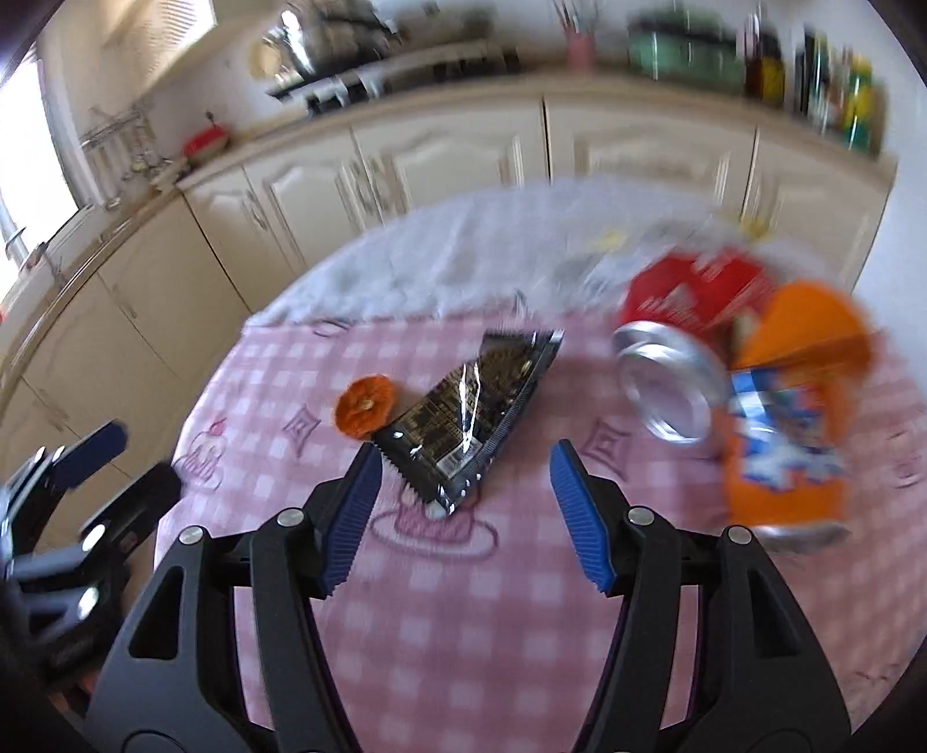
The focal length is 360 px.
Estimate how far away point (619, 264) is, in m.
0.228
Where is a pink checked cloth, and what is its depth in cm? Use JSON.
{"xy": [468, 631], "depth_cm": 10.6}
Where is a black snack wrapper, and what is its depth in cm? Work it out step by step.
Position in the image: (442, 445)
Endpoints: (405, 479), (562, 338)
Apparent size = sqrt((562 - 405)^2 + (479 - 338)^2) = 211 px
Physical size: about 9.7 cm
Distance = focal length * physical size / apparent size = 360 * 9.7 / 211 = 16.5 cm
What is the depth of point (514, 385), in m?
0.160
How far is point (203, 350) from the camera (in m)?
1.110
